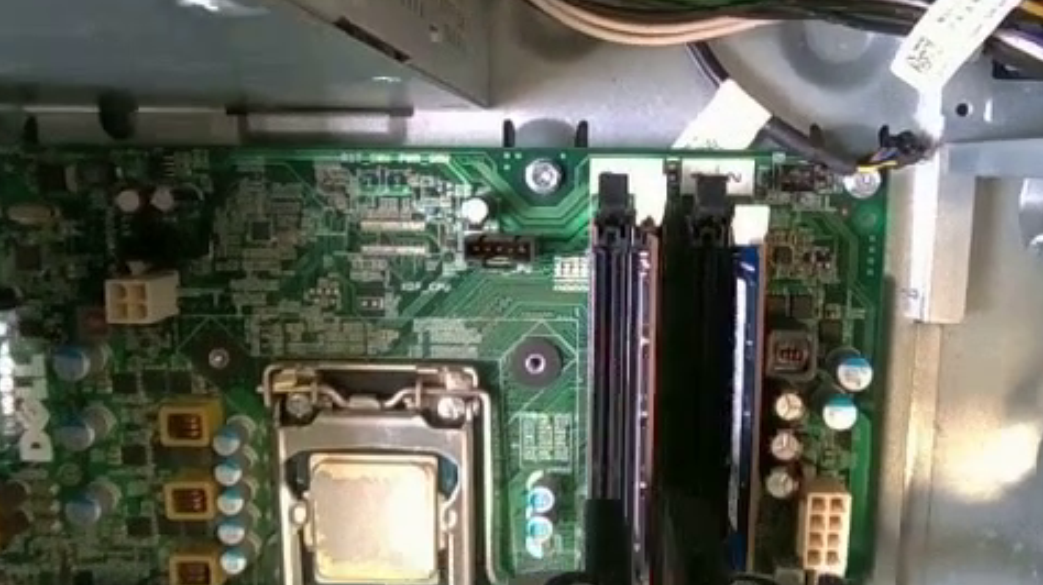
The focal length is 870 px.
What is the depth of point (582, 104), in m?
0.20
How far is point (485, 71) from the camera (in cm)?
19.3
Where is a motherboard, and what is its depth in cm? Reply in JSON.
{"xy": [218, 399], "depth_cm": 20.7}
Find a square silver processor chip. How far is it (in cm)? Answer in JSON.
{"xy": [370, 498], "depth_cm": 20.5}
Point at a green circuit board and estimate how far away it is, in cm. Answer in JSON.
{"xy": [306, 254], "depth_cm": 20.1}
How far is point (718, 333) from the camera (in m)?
0.18
